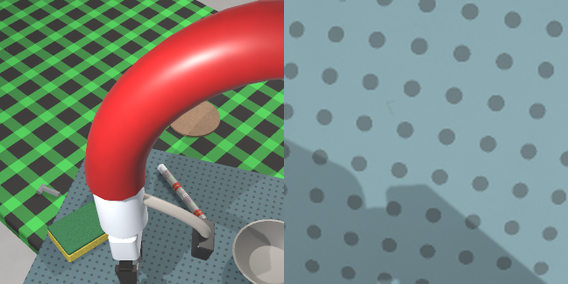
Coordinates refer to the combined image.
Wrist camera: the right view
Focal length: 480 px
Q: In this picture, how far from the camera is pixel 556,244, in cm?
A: 13.1 centimetres
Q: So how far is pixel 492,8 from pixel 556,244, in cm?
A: 6.8 centimetres
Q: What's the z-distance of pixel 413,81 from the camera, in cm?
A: 12.5 centimetres
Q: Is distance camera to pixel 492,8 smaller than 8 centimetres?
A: no
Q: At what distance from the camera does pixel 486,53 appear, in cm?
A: 12.3 centimetres
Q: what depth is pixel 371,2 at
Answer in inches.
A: 4.8 inches
